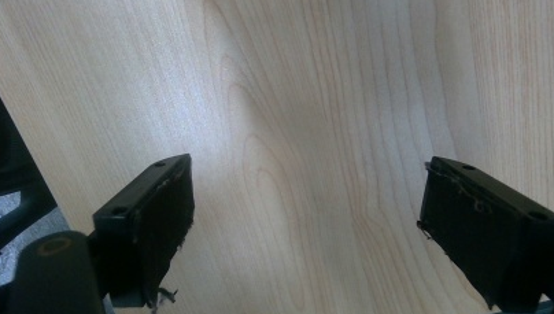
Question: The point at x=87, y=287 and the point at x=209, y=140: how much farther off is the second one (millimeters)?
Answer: about 122 millimeters

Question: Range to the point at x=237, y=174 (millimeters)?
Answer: about 178 millimeters

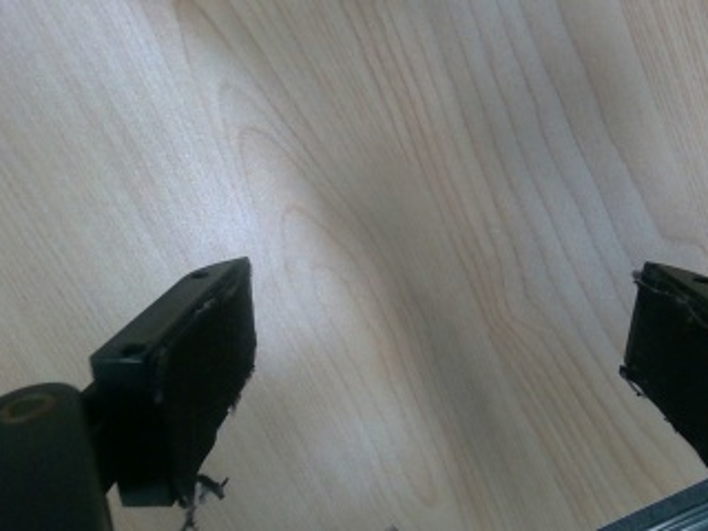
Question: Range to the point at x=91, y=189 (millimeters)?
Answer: about 168 millimeters

